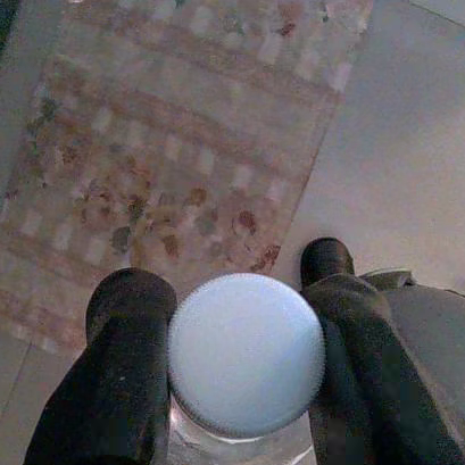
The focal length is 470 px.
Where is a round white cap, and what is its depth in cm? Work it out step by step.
Location: (245, 351)
Opposite edges: (246, 274), (246, 437)
Size in pixels = 437 - 274 = 163 px
True size ≈ 2.8 cm
Depth = focal length × true size / size in pixels = 470 × 2.8 / 163 = 8.1 cm
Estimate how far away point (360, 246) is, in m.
0.63
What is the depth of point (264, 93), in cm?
61.0
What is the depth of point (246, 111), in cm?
61.6
